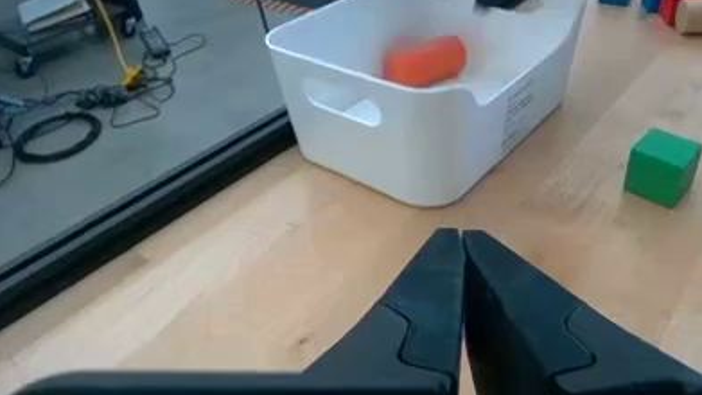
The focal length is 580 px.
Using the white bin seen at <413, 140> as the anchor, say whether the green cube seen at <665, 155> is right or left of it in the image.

right

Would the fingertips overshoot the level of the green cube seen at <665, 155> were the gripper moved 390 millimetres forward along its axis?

yes

